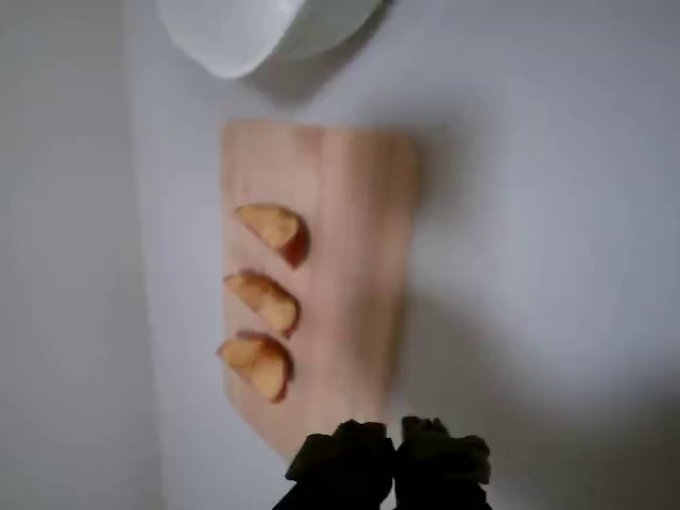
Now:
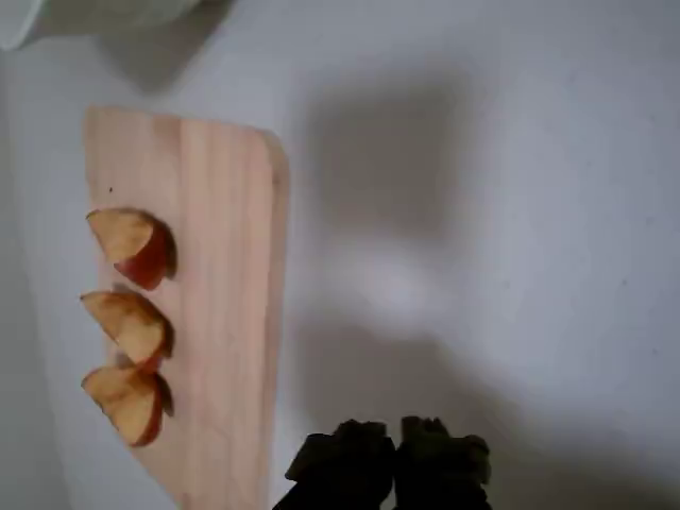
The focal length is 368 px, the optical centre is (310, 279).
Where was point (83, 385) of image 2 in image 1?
[218, 353]
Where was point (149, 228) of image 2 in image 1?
[293, 220]
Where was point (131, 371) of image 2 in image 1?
[259, 342]
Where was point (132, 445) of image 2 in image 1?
[269, 401]
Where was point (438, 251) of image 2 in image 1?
[575, 229]
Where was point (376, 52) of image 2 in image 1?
[521, 68]
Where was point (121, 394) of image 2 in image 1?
[253, 361]
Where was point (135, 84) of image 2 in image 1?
[273, 100]
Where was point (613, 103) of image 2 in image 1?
out of view
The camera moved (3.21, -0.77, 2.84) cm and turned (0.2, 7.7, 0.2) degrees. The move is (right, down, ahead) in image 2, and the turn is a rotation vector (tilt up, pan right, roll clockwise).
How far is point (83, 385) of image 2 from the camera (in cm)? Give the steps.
In image 1: (218, 353)
Lens distortion: small
Without the rotation = (218, 353) rotated by (-0.2, -7.7, -0.2) degrees = (163, 358)
Disparity in x = 163 - 83 = 80 px
Pixels from centre = 163 - 310 = -147 px
Depth = (focal length · move right - pixels from centre · move ahead) / disparity = (368 · 3.21 - (-147) · 2.84) / 80 = (1181.28 - (-417.48)) / 80 = 1598.76 / 80 = 20.0 cm
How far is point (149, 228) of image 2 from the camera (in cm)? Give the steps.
In image 1: (293, 220)
Lens distortion: small
Without the rotation = (293, 220) rotated by (-0.2, -7.7, -0.2) degrees = (243, 221)
Disparity in x = 243 - 149 = 94 px
Pixels from centre = 243 - 310 = -67 px
Depth = (focal length · move right - pixels from centre · move ahead) / disparity = (368 · 3.21 - (-67) · 2.84) / 94 = (1181.28 - (-190.28)) / 94 = 1371.56 / 94 = 14.6 cm
